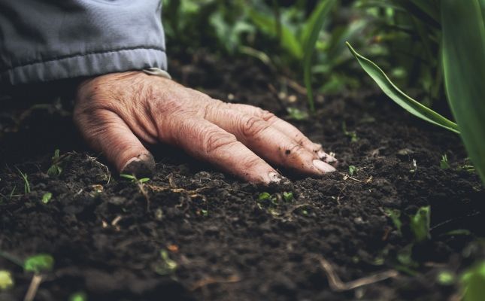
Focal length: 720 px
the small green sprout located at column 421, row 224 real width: 1.1 centimetres
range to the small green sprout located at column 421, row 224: 44.4 centimetres
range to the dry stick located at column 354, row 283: 41.5 centimetres
